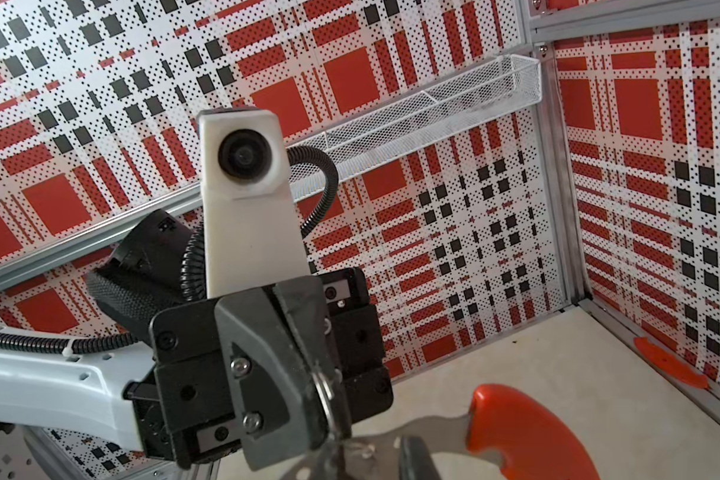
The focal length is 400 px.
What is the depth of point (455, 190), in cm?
69.5
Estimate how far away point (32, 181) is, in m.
0.585
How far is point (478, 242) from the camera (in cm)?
73.7
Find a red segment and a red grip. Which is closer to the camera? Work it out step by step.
Red segment: at (53, 200), depth ≈ 59.8 cm
Red grip: at (515, 426), depth ≈ 13.2 cm
Compare the depths: 13.2 < 59.8
Closer to the camera: red grip
